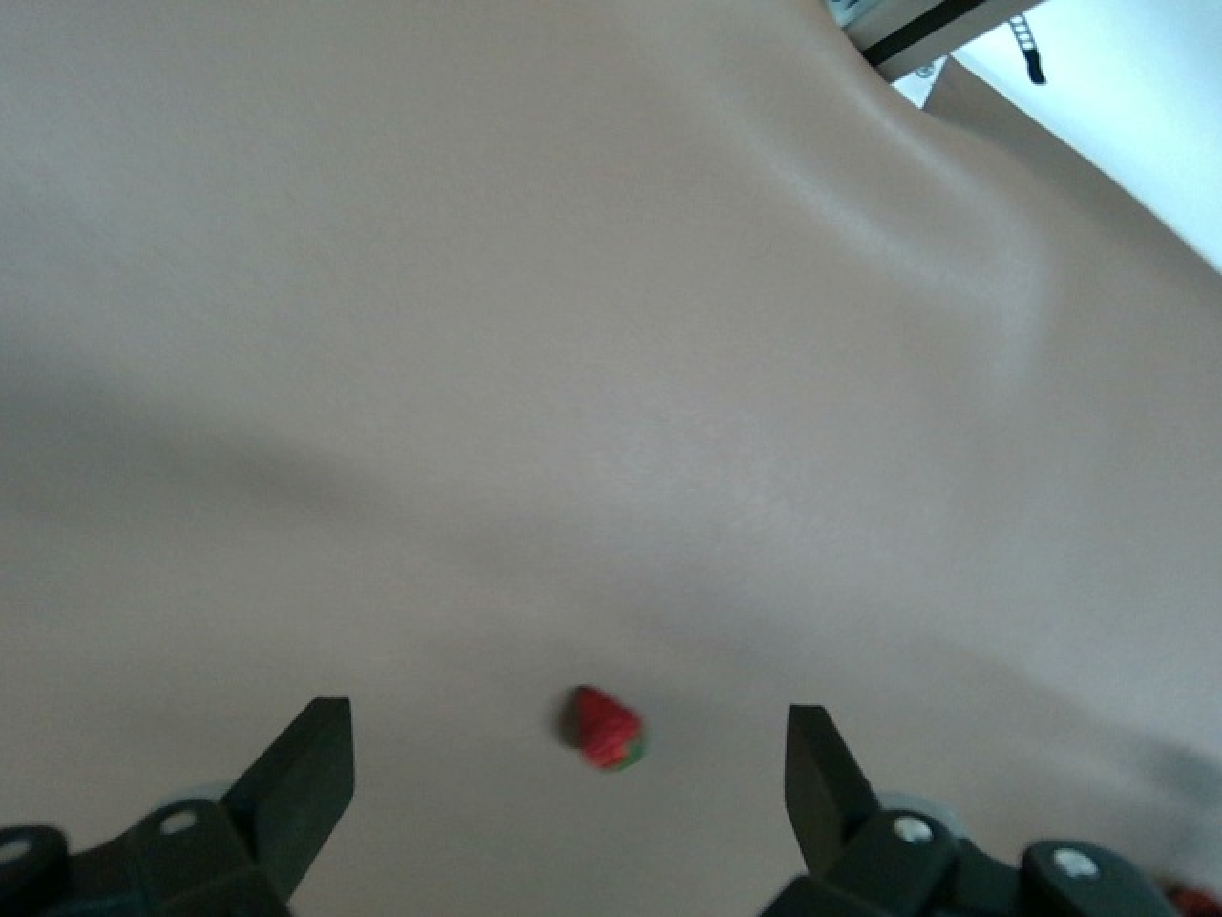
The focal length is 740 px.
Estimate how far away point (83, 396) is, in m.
0.276
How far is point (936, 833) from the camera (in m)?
0.103
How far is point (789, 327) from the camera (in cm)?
36.7
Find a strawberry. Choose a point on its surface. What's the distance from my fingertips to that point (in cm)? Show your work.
Where the fingertips would meet: pixel (570, 746), depth ≈ 16.4 cm
Strawberry: pixel (604, 726), depth ≈ 33.9 cm
Ahead = object depth - fingertip depth = 33.9 - 16.4 = 17.5 cm
Right of the fingertips ≈ 0.4 cm
Down from the fingertips ≈ 5.7 cm
Straight-line distance = √(ahead² + right² + down²) = √(17.5² + 0.4² + 5.7²) = 18.4 cm
